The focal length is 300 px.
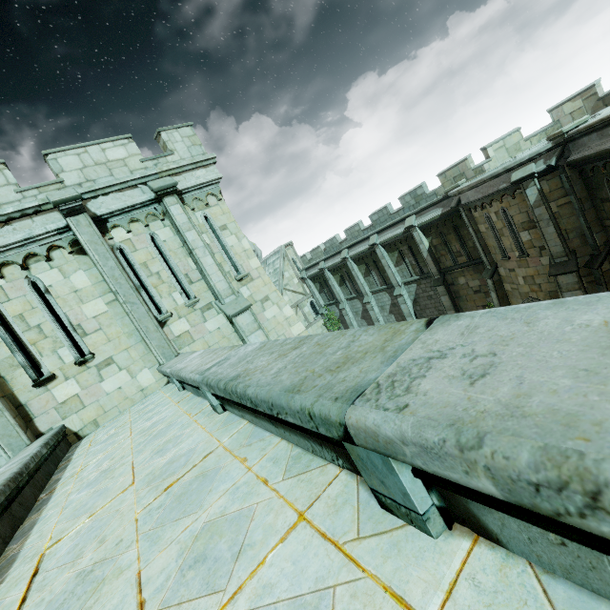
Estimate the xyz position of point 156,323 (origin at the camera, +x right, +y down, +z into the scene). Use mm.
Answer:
(-4225, 530, 8695)

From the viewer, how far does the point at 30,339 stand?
7.75m

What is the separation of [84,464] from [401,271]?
2234 cm

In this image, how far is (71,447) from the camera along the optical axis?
7.57 metres

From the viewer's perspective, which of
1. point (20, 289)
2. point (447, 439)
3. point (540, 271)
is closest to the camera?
point (447, 439)

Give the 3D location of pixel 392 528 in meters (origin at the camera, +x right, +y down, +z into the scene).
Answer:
(0.37, 0.95, 1.30)

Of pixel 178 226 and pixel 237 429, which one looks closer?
pixel 237 429

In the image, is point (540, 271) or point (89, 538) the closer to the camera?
point (89, 538)

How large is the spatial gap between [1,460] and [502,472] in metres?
10.4

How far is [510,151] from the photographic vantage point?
19.3 m

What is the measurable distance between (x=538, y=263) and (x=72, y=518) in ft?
58.1

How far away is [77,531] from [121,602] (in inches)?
69.6

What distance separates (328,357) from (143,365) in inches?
338

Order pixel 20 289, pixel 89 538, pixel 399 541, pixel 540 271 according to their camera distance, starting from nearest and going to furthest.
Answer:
1. pixel 399 541
2. pixel 89 538
3. pixel 20 289
4. pixel 540 271

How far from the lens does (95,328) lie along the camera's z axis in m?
8.47

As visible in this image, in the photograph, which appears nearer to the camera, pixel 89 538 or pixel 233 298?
pixel 89 538

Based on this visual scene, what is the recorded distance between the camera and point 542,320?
110cm

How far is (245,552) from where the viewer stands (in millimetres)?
1617

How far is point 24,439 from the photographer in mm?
6961

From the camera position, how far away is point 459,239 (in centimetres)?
1927

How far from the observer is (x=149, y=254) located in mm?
9445

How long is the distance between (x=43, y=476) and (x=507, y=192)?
1782 cm

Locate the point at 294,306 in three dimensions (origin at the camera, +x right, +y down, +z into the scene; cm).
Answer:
(-117, 15, 3247)
